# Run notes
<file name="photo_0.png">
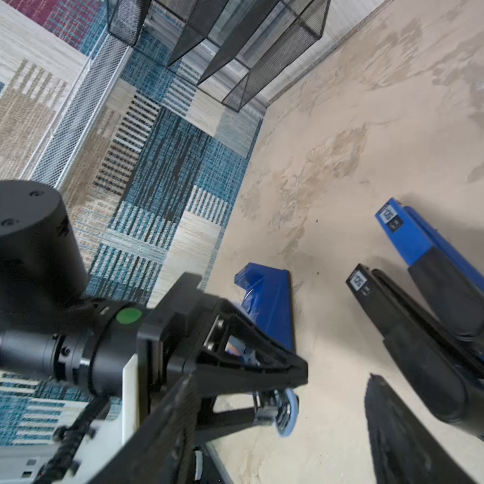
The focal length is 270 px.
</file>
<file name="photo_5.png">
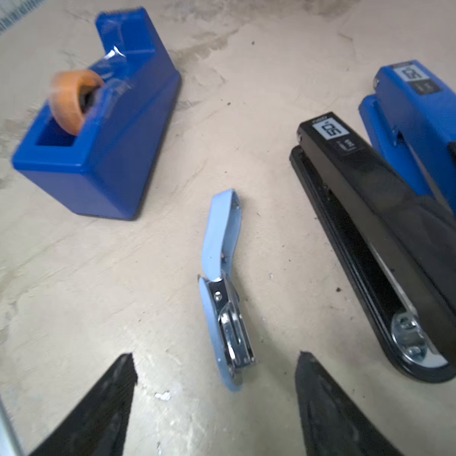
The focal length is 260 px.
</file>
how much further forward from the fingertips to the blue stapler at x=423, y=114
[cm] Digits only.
9.0
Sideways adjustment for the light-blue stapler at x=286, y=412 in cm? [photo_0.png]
0.4 to the right
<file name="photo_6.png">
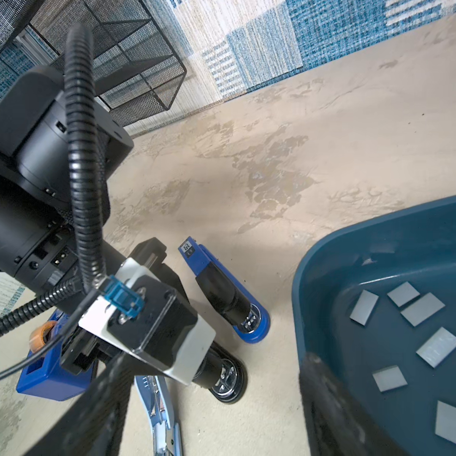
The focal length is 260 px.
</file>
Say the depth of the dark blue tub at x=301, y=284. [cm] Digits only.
19.4
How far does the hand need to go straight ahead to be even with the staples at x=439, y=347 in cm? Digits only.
5.9
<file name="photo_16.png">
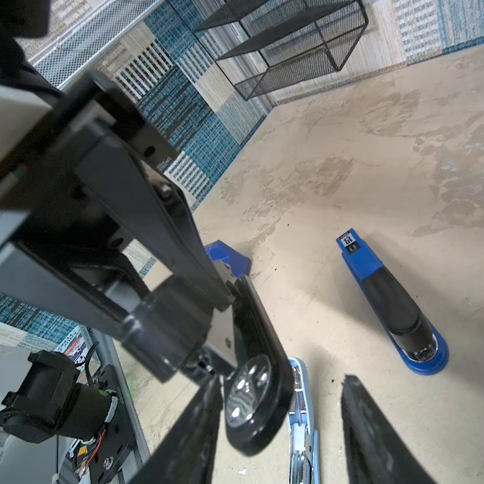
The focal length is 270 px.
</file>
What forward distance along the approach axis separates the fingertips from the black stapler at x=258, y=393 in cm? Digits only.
0.8
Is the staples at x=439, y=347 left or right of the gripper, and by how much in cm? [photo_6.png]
15.6 to the right
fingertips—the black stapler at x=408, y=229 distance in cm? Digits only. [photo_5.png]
9.7
